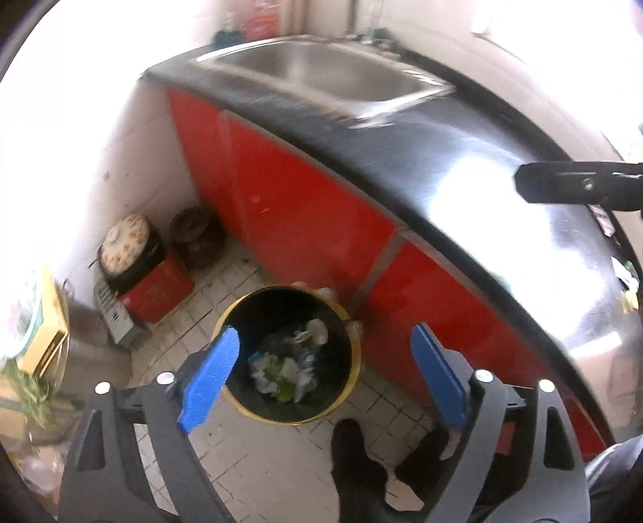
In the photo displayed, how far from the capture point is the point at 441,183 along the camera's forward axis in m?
0.218

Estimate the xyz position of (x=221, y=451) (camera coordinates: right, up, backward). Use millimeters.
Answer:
(-353, -662, -618)

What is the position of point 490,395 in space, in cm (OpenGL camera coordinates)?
(5.1, -4.1, -5.4)

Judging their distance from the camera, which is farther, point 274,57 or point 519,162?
point 274,57

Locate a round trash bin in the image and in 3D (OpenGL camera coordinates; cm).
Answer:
(350, 362), at (4.7, -17.0, -39.2)

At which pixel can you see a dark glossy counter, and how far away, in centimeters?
(462, 169), 23.7 centimeters

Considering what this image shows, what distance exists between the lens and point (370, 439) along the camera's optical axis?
69.6 centimetres

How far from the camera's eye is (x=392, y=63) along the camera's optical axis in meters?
0.416

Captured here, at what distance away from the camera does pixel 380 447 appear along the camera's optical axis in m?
0.680

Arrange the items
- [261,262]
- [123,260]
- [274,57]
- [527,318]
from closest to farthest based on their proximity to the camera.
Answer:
1. [527,318]
2. [274,57]
3. [123,260]
4. [261,262]

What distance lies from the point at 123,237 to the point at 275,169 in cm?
60.8

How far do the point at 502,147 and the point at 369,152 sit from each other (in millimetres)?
277

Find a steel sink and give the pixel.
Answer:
(322, 68)

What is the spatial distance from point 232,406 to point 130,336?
454 millimetres

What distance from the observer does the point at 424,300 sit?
32.8 cm

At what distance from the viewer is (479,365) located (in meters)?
0.319

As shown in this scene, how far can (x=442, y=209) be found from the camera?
201 mm

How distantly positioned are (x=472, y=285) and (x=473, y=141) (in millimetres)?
229

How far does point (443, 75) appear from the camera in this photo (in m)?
0.432

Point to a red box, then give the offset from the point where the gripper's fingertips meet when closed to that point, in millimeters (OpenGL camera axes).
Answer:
(161, 290), offset (-569, -66, -606)
